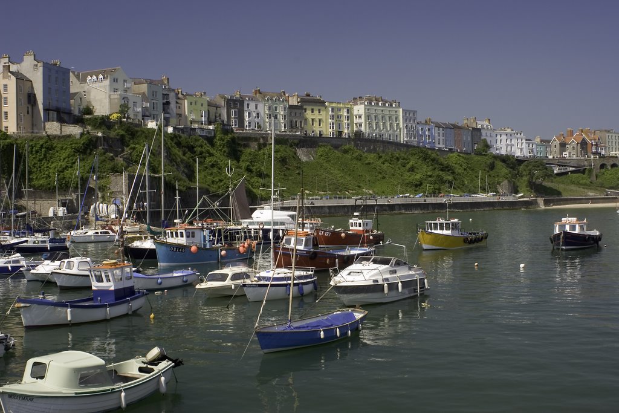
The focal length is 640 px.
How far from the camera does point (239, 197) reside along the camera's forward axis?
232ft

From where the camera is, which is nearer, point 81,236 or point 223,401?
point 223,401

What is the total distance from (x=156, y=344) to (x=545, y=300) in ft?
62.4

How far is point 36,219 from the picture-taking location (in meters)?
72.5

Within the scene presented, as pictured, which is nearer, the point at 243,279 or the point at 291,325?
the point at 291,325

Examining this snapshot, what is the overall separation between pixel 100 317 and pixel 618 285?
27426 millimetres

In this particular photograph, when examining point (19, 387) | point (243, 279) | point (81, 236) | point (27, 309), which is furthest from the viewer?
point (81, 236)

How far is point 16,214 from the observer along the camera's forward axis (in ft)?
239

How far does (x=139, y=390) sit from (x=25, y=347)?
849 cm

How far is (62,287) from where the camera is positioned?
3597 cm

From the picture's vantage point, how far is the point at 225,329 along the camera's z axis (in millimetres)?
26297

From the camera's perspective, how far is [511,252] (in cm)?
5350

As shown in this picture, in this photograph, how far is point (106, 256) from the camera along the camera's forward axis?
168 feet

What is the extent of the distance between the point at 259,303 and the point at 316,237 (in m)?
24.2

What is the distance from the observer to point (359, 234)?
193 ft

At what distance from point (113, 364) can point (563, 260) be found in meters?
37.9

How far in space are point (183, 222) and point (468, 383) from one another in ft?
172

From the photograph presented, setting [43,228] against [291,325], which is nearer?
[291,325]

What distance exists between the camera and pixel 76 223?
71562 millimetres

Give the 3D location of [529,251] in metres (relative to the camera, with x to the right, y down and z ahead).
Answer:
(18.37, 3.79, 53.66)

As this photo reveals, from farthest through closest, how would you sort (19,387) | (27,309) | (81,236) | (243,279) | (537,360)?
1. (81,236)
2. (243,279)
3. (27,309)
4. (537,360)
5. (19,387)

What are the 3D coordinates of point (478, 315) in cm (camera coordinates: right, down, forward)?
(748, 482, 2841)

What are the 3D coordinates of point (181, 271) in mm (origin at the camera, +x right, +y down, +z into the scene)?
(-7509, 3834, 37688)
